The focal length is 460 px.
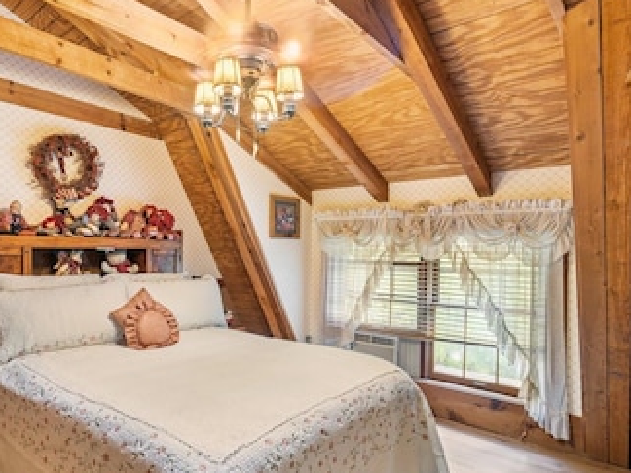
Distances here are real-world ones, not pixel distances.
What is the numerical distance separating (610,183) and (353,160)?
1619 millimetres

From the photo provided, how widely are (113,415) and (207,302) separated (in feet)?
5.85

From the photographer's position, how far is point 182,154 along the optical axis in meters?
3.78

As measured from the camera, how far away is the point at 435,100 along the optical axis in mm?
2693

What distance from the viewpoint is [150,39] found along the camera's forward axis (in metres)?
2.33

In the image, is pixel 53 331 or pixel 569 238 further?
pixel 569 238

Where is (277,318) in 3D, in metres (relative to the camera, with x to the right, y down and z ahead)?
(-0.41, 0.79, 4.29)

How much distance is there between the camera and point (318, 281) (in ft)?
14.8

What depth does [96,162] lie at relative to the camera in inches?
129

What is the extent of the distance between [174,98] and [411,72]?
1.50 meters

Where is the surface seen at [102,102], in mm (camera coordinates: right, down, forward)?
(-1702, -1048, 3404)

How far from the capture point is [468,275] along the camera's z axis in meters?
3.69

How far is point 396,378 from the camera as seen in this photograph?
232 cm

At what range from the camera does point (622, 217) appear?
2.59 metres

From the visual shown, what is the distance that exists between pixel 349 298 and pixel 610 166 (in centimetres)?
231

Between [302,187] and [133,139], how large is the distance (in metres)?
1.64

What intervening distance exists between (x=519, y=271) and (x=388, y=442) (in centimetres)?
185

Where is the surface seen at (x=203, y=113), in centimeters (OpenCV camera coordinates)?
(-56, -58, 215)

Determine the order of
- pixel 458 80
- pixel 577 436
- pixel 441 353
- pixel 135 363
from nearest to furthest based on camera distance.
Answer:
pixel 135 363 < pixel 458 80 < pixel 577 436 < pixel 441 353

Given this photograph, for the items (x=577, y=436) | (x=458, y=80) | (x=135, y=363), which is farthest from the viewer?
(x=577, y=436)

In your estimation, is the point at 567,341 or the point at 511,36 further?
the point at 567,341

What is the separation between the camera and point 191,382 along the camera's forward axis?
6.46ft

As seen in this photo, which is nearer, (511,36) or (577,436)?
(511,36)
